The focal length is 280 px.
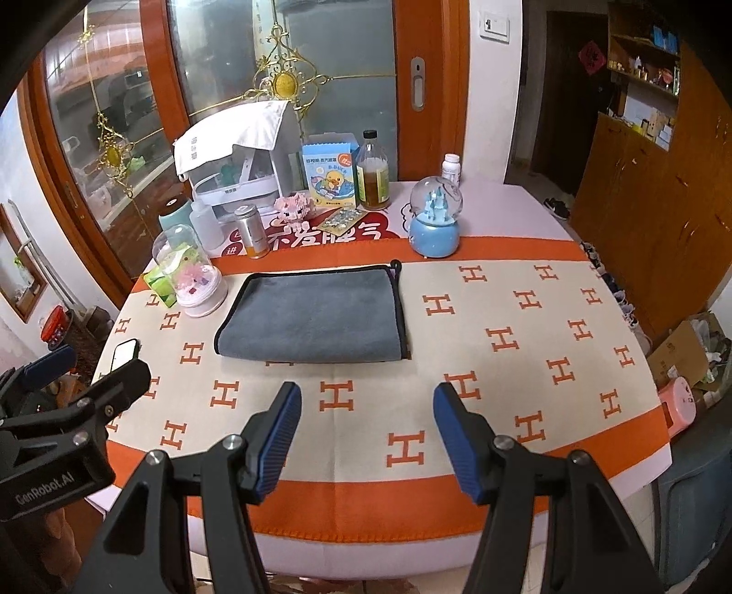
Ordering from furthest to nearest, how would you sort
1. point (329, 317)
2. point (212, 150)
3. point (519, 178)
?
point (519, 178)
point (212, 150)
point (329, 317)

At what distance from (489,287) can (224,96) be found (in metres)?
0.84

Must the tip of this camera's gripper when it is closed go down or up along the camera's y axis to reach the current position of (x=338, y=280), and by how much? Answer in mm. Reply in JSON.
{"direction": "up", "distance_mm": 96}

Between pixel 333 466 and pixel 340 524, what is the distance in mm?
77

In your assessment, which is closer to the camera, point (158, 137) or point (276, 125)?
point (276, 125)

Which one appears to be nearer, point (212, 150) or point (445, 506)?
point (445, 506)

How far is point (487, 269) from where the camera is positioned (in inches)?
19.88

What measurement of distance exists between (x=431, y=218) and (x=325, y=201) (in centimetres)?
31.2

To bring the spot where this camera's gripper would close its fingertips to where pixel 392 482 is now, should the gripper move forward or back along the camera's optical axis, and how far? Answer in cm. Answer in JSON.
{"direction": "forward", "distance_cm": 16.2}

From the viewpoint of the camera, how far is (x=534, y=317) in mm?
428

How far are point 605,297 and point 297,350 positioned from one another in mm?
628

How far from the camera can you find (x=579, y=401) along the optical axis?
323mm

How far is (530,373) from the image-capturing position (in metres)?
0.36

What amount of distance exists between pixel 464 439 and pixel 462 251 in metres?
0.52

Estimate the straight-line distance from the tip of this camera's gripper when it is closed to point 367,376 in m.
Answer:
0.26

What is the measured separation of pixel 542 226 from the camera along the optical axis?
1.972 feet

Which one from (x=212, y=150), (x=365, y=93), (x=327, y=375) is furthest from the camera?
(x=365, y=93)

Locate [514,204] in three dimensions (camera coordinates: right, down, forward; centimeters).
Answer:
(42.0, -31.2, 67.2)

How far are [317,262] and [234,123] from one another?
1.309ft

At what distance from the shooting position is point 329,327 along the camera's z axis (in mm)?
424

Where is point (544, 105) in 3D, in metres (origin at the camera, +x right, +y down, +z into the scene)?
(1.987, -2.340, 1.995)

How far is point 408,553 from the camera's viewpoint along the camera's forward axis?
0.758ft

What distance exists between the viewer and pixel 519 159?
267.5 centimetres

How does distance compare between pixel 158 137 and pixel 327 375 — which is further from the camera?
pixel 158 137

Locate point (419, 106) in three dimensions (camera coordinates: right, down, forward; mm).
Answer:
(144, -570, 603)

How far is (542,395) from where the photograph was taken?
0.34m

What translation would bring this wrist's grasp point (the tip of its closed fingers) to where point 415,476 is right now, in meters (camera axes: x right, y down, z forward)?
(0.057, 0.160, 0.164)
